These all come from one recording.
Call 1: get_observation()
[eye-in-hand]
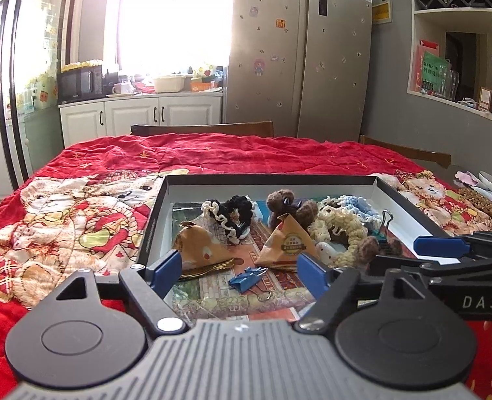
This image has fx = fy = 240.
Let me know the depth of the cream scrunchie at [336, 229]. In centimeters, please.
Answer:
24.5 cm.
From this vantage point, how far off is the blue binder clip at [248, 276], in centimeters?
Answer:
19.4 cm.
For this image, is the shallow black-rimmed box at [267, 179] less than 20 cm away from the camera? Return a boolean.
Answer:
False
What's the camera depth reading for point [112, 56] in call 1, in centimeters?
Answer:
165.8 cm.
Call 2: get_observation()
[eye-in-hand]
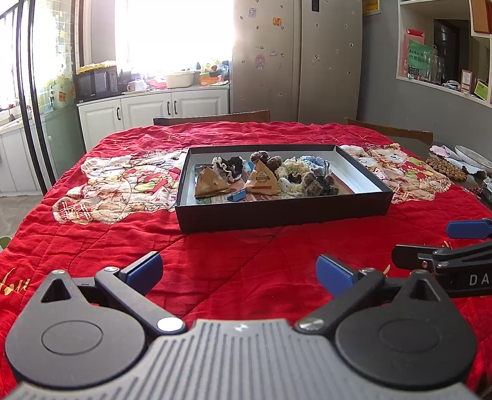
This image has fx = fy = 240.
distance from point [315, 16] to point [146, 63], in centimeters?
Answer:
163.1 cm.
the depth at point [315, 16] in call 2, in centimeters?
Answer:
119.8 cm.
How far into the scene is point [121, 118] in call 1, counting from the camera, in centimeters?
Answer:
157.4 cm.
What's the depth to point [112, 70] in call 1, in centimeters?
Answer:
155.4 cm.
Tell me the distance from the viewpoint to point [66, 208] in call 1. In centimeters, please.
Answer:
27.4 cm.
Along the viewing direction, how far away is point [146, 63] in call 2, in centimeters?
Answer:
196.4 cm.
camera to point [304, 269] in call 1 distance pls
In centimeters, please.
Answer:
13.0 cm.
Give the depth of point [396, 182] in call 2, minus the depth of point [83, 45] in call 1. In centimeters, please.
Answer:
-106.7 cm.
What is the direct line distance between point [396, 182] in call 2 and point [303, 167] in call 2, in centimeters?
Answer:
22.3 cm.
